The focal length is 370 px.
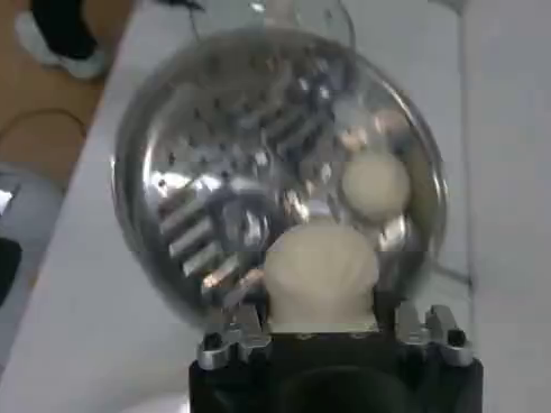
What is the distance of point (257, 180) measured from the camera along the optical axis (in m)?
0.381

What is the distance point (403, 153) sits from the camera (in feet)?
1.207

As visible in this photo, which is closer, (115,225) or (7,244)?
(115,225)

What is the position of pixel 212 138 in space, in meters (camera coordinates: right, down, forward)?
(-0.064, -0.070, 0.387)

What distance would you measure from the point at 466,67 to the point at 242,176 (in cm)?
55.2

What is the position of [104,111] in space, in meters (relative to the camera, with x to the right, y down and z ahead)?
(-0.247, -0.137, 0.552)

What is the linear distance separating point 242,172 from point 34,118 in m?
1.188

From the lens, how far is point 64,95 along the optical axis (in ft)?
4.266

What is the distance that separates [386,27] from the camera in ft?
2.288

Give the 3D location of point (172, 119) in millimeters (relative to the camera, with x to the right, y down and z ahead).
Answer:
(-104, -88, 381)

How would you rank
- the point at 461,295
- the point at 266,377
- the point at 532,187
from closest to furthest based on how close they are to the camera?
the point at 266,377
the point at 532,187
the point at 461,295

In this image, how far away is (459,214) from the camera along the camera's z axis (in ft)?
1.912

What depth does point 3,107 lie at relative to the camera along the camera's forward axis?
4.129 feet

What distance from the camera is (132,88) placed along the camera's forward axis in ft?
1.882

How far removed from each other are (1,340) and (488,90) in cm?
112.7

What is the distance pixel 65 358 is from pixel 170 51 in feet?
1.522

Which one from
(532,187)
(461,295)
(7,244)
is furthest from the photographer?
(7,244)

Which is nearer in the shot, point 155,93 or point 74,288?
point 155,93

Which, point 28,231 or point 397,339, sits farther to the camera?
point 28,231

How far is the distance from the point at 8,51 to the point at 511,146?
156.3cm

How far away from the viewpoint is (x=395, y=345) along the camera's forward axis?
0.397ft

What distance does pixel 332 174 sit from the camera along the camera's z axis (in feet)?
1.289

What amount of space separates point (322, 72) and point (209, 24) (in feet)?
1.104
